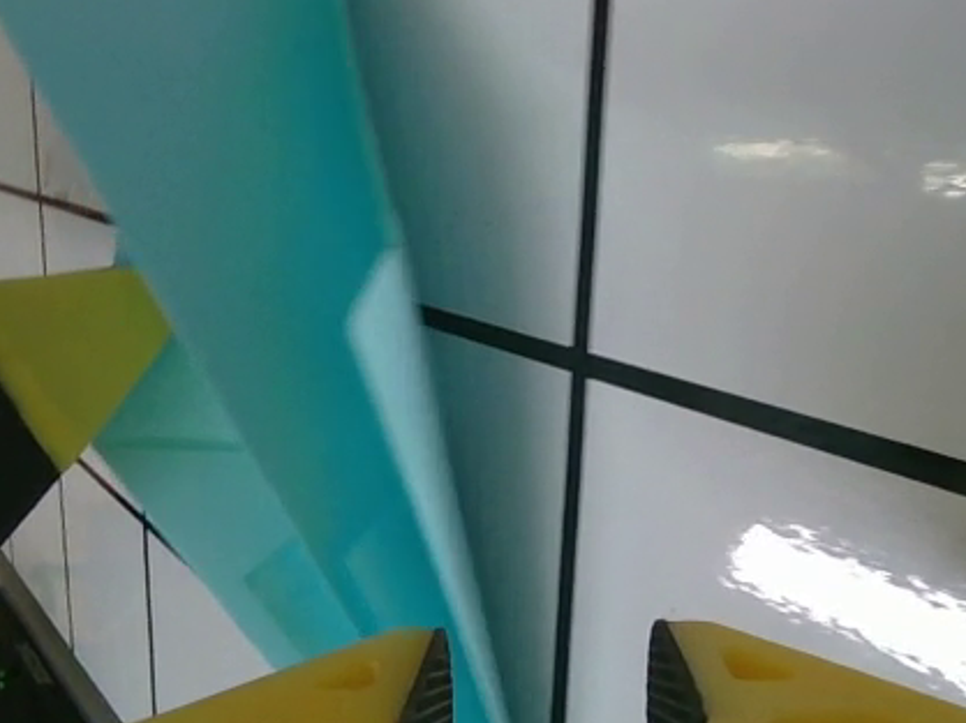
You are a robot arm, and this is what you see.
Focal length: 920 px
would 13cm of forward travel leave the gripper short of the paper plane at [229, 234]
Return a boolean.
False
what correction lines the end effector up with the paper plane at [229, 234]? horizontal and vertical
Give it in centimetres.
Left: 5.2cm / up: 2.0cm
